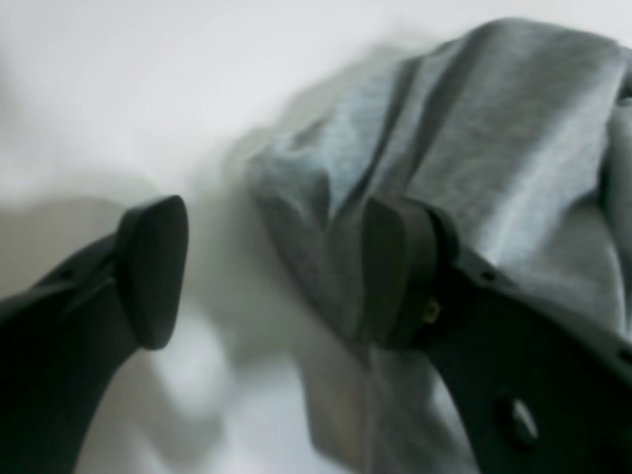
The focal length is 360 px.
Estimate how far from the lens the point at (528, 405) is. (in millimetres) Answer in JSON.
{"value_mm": 64}

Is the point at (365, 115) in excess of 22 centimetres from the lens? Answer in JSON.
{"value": false}

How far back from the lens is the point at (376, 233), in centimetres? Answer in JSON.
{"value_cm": 9.6}

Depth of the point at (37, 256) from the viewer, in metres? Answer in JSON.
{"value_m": 0.098}

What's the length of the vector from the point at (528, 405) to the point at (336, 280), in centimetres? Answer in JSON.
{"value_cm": 6.7}

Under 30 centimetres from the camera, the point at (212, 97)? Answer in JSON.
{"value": true}

